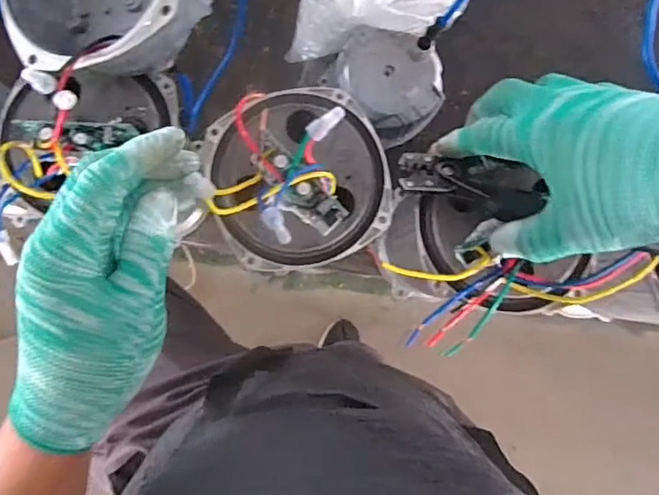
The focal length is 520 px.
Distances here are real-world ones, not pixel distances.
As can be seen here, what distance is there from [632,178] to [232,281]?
3.926ft

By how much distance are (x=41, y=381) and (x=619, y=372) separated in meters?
1.621

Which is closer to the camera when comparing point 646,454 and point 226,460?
point 226,460

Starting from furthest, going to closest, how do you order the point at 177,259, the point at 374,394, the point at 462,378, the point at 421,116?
the point at 462,378 > the point at 177,259 > the point at 421,116 > the point at 374,394

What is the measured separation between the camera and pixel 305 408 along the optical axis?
1.333 ft

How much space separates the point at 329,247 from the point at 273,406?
0.433ft

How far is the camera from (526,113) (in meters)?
0.319

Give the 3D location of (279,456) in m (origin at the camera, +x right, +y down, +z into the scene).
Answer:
(-0.033, 0.128, 0.346)

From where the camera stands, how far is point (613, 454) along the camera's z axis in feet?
5.180

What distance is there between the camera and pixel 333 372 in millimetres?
464

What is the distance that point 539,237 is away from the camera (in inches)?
12.31

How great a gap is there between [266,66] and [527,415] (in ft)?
4.726

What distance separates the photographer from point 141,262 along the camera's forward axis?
0.253 metres

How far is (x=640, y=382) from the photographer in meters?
1.520

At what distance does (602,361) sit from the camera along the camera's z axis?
5.146 ft

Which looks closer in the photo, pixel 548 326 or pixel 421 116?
pixel 421 116

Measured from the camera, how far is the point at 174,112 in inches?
15.20

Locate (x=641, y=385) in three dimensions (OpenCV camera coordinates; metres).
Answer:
(0.826, 0.353, 1.520)

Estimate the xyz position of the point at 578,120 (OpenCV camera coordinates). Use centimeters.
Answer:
(13.5, -7.1, 28.8)

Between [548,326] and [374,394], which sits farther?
[548,326]

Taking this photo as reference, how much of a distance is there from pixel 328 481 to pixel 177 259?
101.7 cm

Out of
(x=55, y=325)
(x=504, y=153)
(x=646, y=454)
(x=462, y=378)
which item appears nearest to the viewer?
(x=55, y=325)

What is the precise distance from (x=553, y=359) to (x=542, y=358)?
29 mm
